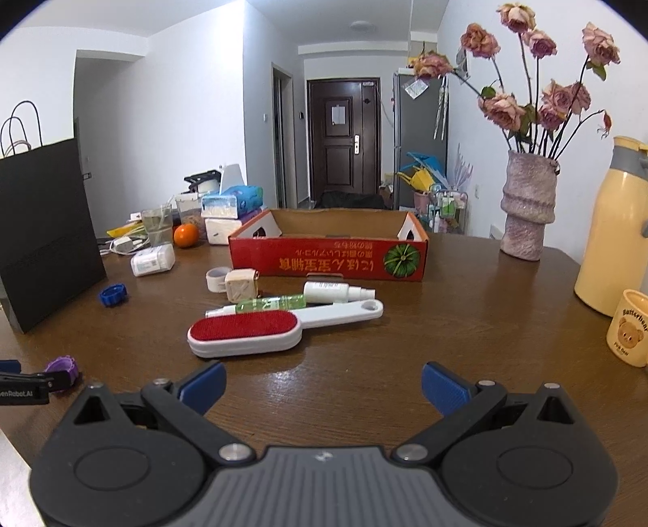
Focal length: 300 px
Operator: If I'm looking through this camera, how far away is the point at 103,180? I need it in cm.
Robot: Approx. 309.9 cm
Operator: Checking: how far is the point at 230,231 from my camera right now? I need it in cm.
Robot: Approx. 65.6 cm
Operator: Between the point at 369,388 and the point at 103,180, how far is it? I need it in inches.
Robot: Approx. 177.2 in
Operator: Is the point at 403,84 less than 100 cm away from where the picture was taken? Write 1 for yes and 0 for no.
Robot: 0
